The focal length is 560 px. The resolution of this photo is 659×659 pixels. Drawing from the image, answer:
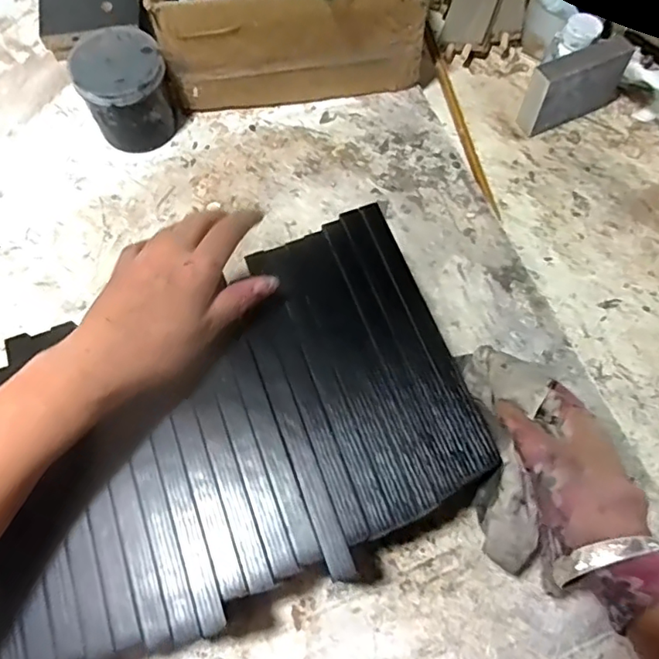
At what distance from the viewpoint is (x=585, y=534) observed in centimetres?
30.9

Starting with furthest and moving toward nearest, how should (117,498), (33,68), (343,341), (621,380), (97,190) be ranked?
(33,68), (97,190), (621,380), (343,341), (117,498)

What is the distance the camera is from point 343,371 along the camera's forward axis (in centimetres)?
37.0

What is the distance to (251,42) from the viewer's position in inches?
20.02

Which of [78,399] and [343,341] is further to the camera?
[343,341]

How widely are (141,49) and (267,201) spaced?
174mm

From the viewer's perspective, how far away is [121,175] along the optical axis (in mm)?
550

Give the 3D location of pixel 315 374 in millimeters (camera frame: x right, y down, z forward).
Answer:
(-9, 30, 370)

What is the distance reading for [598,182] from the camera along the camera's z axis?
57.3 cm

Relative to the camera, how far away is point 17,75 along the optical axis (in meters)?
0.599

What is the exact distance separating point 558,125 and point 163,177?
418 mm

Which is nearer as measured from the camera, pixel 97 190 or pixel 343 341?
pixel 343 341

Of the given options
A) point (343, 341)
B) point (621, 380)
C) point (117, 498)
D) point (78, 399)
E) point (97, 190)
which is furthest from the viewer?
point (97, 190)

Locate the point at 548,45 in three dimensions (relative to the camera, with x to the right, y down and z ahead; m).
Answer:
(0.240, -0.312, 0.617)

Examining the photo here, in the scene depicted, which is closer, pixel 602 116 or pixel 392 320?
pixel 392 320

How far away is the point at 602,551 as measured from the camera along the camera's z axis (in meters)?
0.303

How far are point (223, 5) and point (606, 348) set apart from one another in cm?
44.2

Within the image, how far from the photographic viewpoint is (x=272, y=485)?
0.342 metres

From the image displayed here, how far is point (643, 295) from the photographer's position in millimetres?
521

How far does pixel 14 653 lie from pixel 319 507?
180mm

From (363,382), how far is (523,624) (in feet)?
0.683

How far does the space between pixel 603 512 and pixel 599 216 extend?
0.347m

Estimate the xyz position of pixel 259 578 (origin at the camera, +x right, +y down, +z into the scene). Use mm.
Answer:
(-40, 141, 319)
